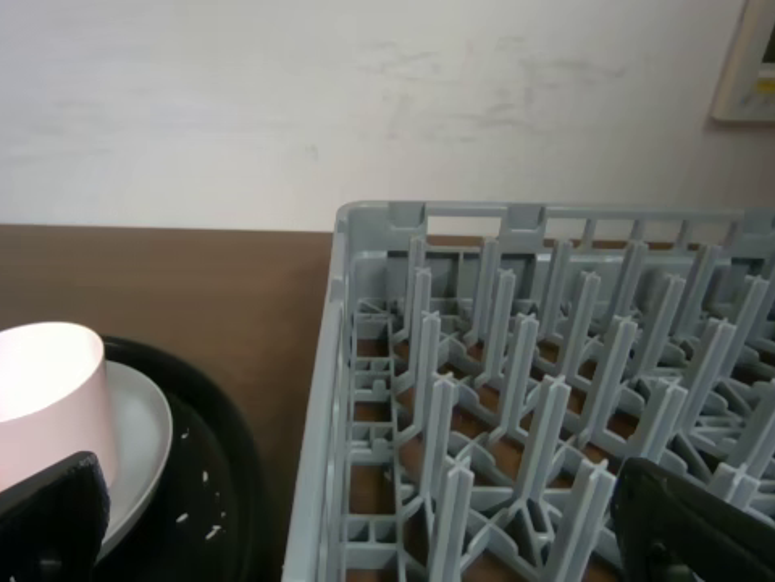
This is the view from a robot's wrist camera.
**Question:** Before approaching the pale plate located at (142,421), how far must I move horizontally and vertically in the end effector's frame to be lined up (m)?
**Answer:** It's 0.135 m left and 0.143 m down.

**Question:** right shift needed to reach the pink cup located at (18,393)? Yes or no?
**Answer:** no

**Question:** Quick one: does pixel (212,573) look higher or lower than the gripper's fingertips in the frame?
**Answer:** Pixel (212,573) is lower in the frame.

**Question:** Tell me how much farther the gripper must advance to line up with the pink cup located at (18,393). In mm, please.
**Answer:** Approx. 160 mm.

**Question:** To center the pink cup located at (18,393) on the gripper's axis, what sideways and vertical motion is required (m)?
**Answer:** You'd move 0.183 m left and 0.098 m down.

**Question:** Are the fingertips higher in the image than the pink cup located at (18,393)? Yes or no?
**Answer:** No.

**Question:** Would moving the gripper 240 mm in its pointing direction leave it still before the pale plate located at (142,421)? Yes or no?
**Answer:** no

